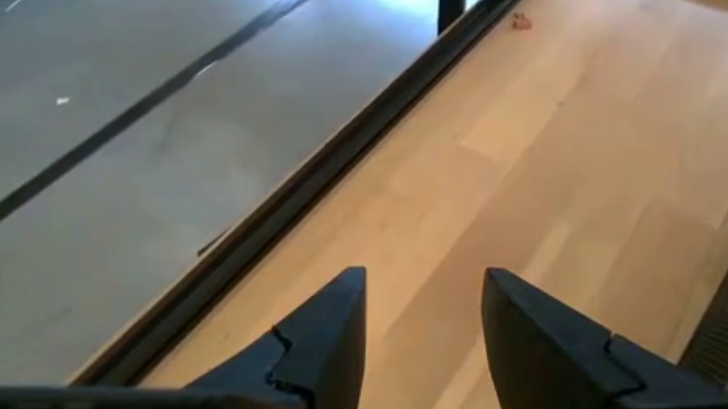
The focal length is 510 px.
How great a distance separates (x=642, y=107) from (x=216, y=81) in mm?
1653

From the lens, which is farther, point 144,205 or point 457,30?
point 144,205

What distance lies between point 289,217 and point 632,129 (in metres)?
0.28

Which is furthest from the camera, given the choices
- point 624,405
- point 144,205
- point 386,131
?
point 144,205

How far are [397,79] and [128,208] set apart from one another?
129.1 centimetres

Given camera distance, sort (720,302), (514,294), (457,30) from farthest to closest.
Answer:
(457,30)
(720,302)
(514,294)

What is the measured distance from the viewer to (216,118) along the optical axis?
171.2cm

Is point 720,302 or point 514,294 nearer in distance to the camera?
point 514,294

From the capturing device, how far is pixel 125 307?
4.254ft

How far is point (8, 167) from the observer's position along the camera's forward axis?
1634 mm

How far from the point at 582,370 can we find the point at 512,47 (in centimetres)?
45.3

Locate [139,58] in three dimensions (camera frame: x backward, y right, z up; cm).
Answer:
(-195.0, -84.9, 55.2)

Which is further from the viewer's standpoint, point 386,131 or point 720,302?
point 386,131

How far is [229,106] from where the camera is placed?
1747 mm

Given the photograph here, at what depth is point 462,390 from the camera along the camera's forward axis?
0.940 feet

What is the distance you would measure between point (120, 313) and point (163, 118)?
0.72 m

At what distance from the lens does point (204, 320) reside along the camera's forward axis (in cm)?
32.3

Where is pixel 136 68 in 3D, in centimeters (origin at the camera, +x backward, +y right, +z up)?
(-191.5, -84.5, 50.7)

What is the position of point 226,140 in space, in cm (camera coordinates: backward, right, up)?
(-164.3, -43.9, 20.4)

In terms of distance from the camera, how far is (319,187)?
1.225 ft

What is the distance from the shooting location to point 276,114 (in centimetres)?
170.2

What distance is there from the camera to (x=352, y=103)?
171.1 centimetres

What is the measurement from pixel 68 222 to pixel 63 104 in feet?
1.84
